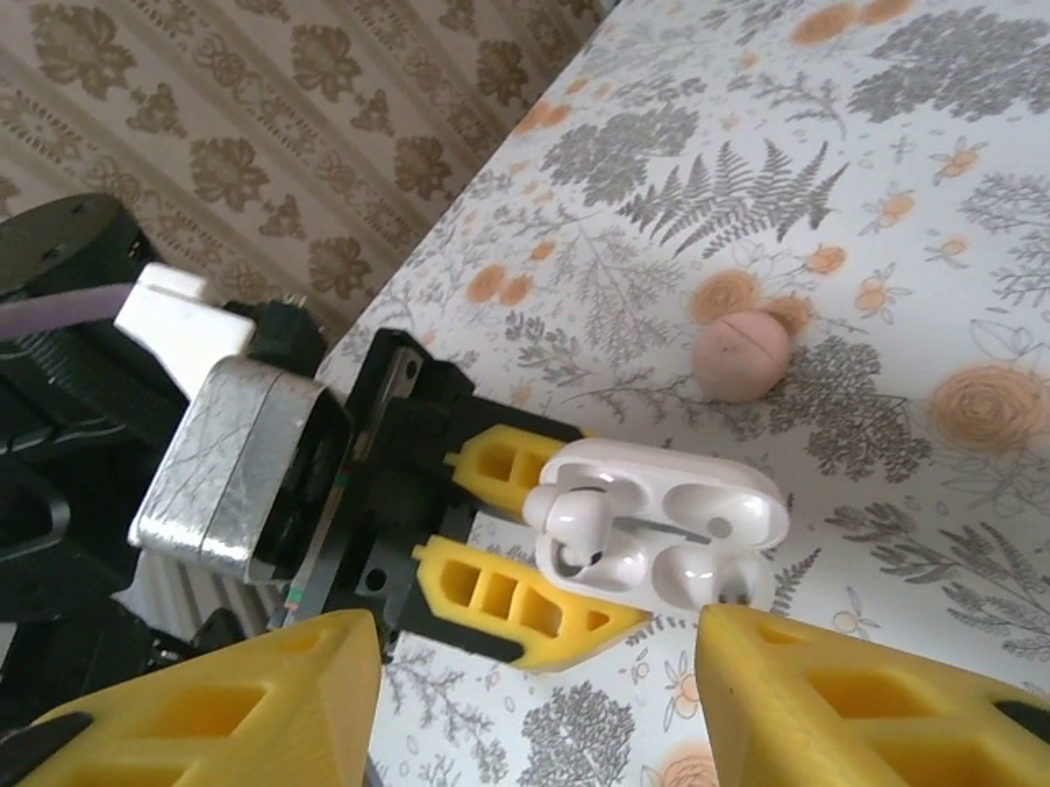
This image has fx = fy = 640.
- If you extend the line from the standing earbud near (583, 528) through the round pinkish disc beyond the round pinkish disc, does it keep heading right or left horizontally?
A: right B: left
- A: right
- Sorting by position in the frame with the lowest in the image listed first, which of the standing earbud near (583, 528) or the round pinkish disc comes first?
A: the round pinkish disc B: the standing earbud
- B: the standing earbud
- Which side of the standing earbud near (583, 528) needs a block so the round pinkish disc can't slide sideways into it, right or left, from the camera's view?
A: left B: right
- B: right
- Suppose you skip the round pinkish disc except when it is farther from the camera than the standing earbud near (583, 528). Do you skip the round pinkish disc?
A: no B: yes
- A: no
